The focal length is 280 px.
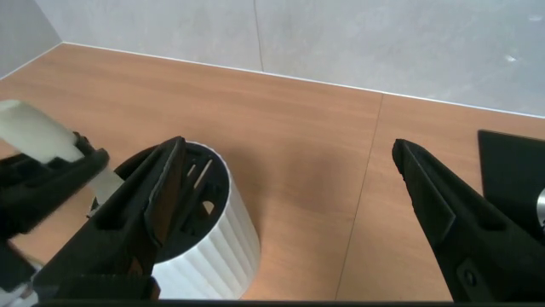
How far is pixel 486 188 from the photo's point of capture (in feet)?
1.444

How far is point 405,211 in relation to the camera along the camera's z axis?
1.430ft

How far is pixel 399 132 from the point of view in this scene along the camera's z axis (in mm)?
526
